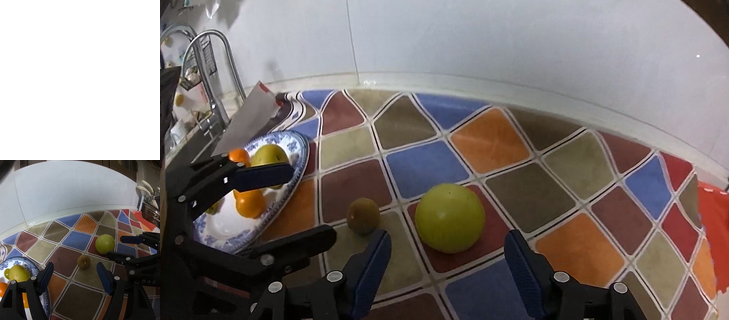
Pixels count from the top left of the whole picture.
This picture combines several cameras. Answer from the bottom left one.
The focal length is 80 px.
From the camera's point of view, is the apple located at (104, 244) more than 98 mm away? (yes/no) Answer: yes
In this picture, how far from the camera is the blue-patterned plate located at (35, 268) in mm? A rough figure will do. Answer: 134
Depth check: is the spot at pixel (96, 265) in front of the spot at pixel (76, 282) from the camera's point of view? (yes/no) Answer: no
